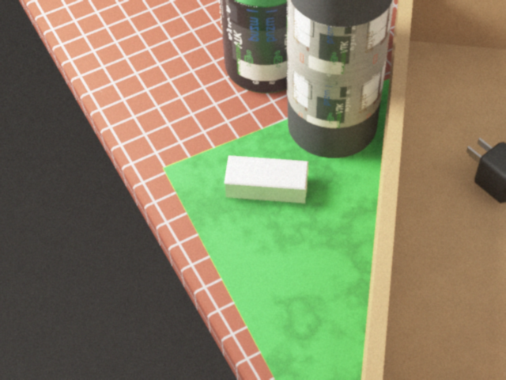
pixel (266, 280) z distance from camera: 69.5cm
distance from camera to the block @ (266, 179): 72.3cm
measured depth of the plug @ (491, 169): 70.6cm
